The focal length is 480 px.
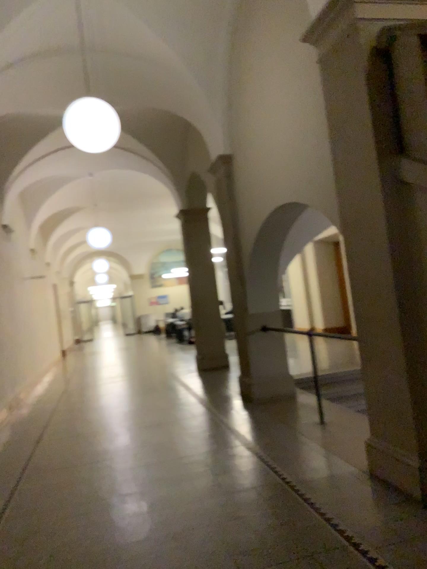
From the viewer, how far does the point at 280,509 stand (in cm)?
310

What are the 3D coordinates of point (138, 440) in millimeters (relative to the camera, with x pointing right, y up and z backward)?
(-776, -1684, -4965)

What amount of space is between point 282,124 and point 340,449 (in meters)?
3.09

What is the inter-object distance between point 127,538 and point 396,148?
9.71 ft

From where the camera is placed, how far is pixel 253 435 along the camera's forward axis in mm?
4723

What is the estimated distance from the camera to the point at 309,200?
14.4ft

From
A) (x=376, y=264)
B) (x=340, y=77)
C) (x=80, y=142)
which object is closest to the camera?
(x=376, y=264)

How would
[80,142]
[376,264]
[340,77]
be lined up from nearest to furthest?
[376,264], [340,77], [80,142]

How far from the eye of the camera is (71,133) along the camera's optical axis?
4.39m

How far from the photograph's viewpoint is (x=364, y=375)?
11.2 ft

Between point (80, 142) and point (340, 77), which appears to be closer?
point (340, 77)

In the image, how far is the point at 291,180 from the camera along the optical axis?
4.68 meters

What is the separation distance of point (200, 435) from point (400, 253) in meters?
2.94

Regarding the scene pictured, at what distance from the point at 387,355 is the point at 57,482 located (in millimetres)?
2883

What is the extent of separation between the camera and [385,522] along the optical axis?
276 centimetres

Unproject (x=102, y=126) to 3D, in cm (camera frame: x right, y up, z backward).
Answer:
(-103, 141, -445)

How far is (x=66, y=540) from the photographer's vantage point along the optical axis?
3.04 m

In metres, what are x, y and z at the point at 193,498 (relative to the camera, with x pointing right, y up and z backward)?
(-0.14, -1.58, -3.43)

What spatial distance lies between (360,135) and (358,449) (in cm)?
257

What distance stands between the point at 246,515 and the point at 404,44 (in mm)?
3112

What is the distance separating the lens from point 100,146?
4.55m

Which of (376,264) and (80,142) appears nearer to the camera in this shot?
(376,264)
